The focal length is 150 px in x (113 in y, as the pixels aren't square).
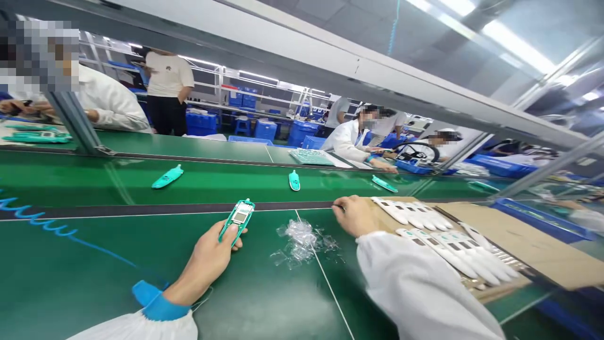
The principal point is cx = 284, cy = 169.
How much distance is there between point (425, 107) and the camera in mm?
600

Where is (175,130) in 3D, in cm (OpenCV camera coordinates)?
(-161.6, -77.1, 216.2)

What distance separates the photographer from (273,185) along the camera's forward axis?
144.7 centimetres

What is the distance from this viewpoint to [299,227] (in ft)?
1.27

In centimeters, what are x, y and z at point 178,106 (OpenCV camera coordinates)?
(-135.8, -106.5, 186.0)

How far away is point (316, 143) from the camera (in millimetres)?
2110

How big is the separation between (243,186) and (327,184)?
2.766 feet

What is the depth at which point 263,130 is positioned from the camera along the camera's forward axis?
3220 mm

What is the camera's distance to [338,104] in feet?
8.20

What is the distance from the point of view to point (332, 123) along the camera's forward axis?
104.33 inches

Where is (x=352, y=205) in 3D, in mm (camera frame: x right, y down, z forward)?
(152, 108, 330)

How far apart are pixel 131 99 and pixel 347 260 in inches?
49.85

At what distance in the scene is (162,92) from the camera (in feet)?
5.34

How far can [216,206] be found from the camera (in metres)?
0.40

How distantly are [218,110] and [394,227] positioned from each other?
12.718ft

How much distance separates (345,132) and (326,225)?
0.94 meters

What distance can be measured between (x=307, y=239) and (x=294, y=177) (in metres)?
0.32
